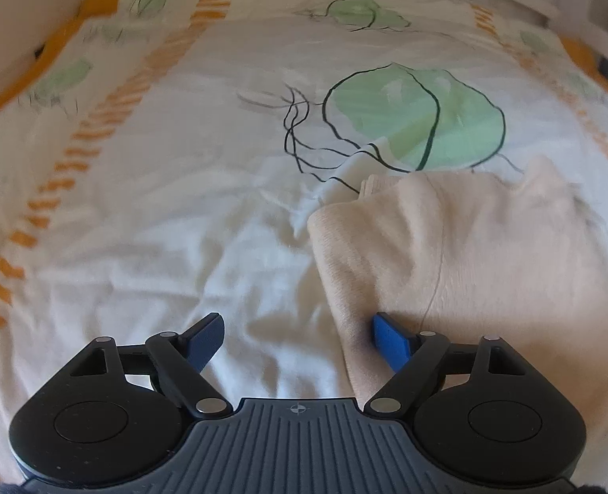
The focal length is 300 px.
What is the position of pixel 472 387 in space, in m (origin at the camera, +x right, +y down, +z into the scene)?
(0.044, 0.036, 0.061)

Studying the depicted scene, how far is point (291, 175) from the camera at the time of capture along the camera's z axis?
241mm

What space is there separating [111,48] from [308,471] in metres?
0.773

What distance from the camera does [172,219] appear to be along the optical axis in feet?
0.708

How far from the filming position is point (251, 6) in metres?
0.608

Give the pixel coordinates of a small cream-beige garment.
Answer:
[459, 244]

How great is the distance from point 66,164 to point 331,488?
16.67 inches

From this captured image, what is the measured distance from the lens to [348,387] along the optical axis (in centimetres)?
14.5

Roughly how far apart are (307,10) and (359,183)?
2.320ft

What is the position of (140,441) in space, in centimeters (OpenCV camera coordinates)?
(-3.3, 4.0, 4.4)

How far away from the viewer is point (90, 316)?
0.546 feet

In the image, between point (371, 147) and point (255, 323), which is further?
point (371, 147)

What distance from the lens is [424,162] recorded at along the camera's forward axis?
10.10 inches

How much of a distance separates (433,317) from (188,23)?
874 mm

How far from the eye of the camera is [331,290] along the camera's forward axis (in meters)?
0.162

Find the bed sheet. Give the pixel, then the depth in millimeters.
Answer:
(162, 224), 213 millimeters

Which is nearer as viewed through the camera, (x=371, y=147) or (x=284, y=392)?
(x=284, y=392)

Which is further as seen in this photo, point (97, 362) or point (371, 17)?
point (371, 17)

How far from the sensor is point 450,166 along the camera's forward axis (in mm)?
251
